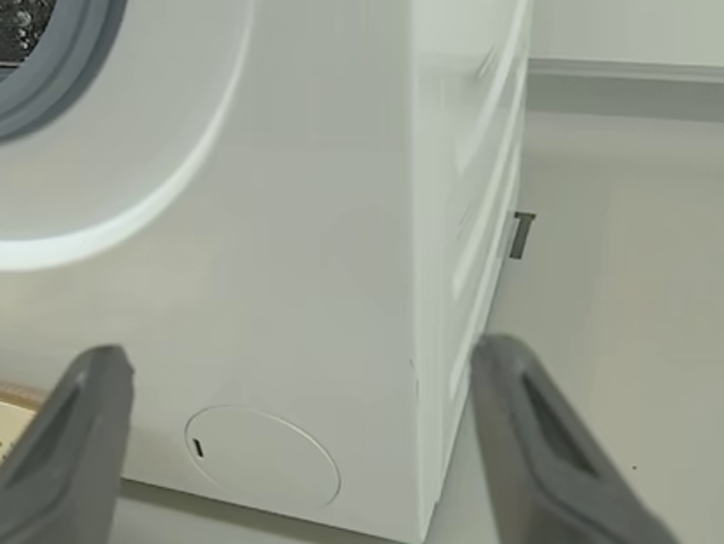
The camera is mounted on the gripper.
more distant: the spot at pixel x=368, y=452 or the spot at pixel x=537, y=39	spot at pixel x=537, y=39
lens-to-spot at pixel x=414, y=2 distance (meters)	0.34
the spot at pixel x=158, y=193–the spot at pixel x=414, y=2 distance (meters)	0.18
